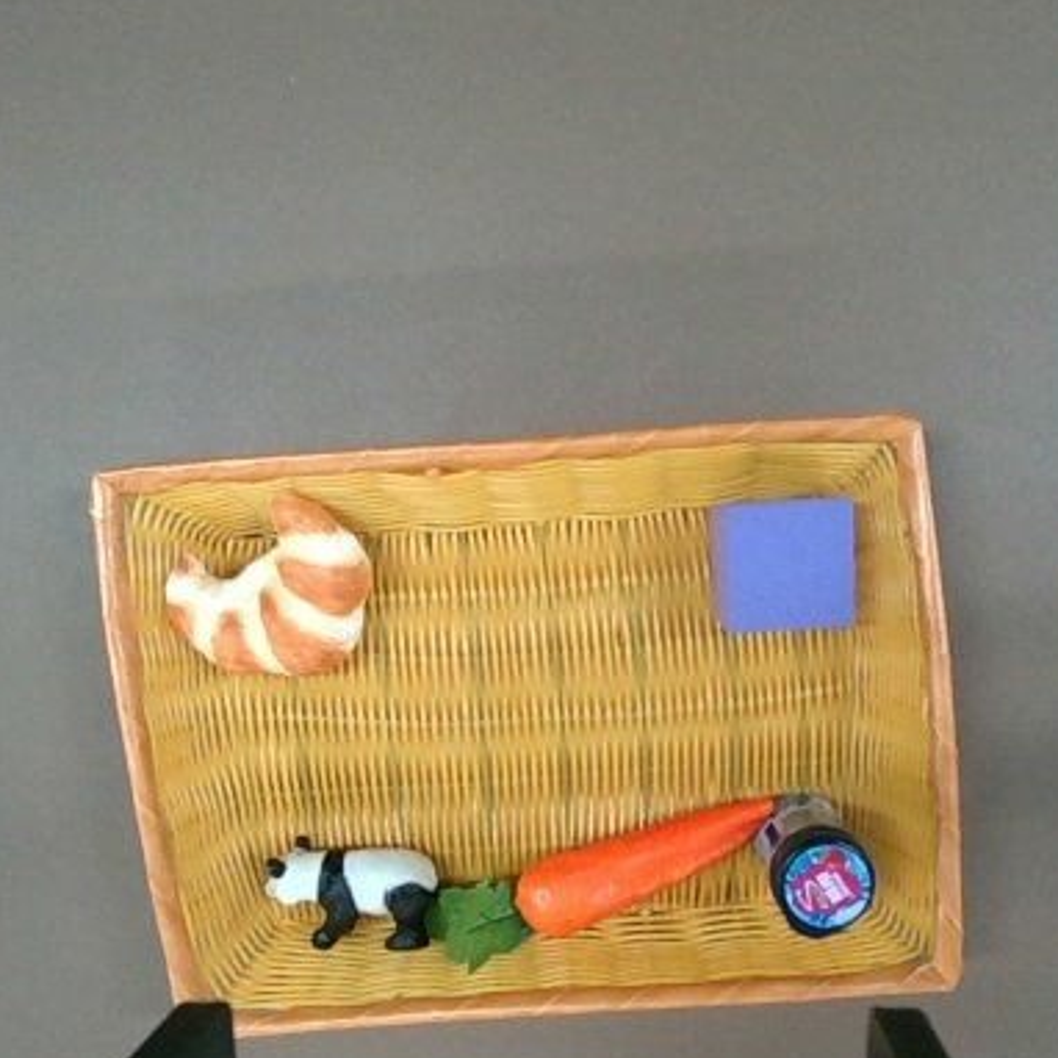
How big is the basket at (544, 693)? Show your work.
Real size ≈ 39.8 cm
Opposite edges: (129, 757), (950, 699)
Size in pixels = √((950 - 129)² + (757 - 699)²) = 823 px
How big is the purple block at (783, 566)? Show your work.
Real size ≈ 6.6 cm
Opposite edges: (713, 566), (854, 566)
Size in pixels = 854 - 713 = 141 px
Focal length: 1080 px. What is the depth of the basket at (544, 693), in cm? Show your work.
Distance from the camera = focal length × real size / size in pixels = 1080 × 39.8 / 823 = 52.2 cm
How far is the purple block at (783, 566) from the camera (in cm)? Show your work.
Distance from the camera = focal length × real size / size in pixels = 1080 × 6.6 / 141 = 50.6 cm
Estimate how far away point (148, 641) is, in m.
0.526
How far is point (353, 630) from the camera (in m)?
0.538
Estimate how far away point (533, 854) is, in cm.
58.3
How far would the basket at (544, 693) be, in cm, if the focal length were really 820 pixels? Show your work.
Distance from the camera = focal length × real size / size in pixels = 820 × 39.8 / 823 = 39.7 cm
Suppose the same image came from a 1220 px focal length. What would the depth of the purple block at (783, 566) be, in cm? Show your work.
Distance from the camera = focal length × real size / size in pixels = 1220 × 6.6 / 141 = 57.1 cm
